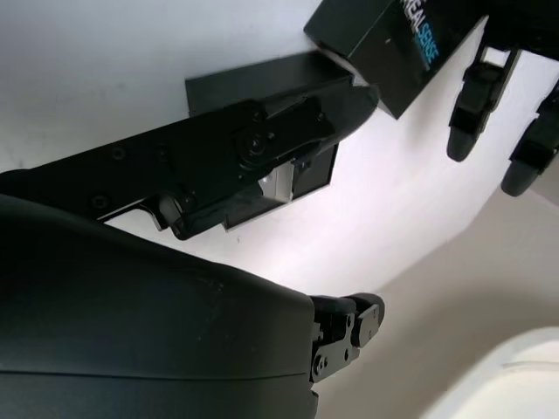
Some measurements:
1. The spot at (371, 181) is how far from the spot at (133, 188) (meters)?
0.339
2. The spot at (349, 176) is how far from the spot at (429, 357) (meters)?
0.620
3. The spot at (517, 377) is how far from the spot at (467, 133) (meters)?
0.685
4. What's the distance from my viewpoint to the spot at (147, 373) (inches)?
2.3
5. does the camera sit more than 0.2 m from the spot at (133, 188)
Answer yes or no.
no
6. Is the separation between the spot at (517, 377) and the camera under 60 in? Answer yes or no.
yes
